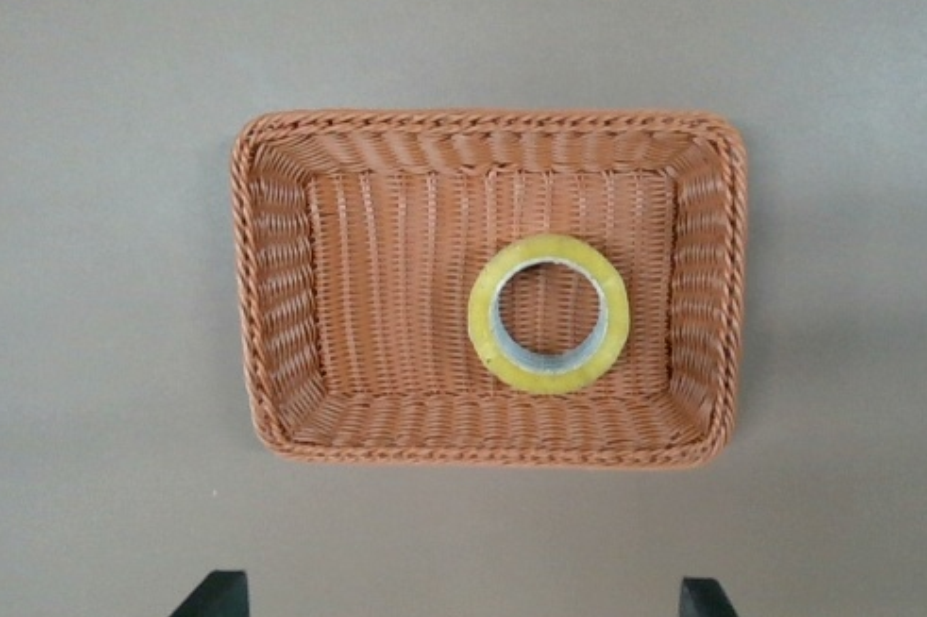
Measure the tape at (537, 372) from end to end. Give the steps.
Physical size ~ 11.1 cm
Edges: (469, 314), (629, 314)
Size in the image = 629 - 469 = 160 px
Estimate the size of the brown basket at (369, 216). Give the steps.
Physical size ~ 34.1 cm
Edges: (240, 283), (740, 291)
Size in the image = sqrt((740 - 240)**2 + (291 - 283)**2) = 500 px
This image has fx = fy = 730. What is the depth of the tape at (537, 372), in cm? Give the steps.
Depth = focal length * physical size / size in the image = 730 * 11.1 / 160 = 50.6 cm
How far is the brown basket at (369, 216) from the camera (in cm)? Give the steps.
Depth = focal length * physical size / size in the image = 730 * 34.1 / 500 = 49.8 cm
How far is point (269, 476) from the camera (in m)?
0.594
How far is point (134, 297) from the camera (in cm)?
56.8
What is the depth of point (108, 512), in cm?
60.4
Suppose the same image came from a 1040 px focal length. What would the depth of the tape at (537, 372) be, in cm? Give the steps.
Depth = focal length * physical size / size in the image = 1040 * 11.1 / 160 = 72.2 cm
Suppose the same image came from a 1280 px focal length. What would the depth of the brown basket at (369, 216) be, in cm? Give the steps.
Depth = focal length * physical size / size in the image = 1280 * 34.1 / 500 = 87.3 cm
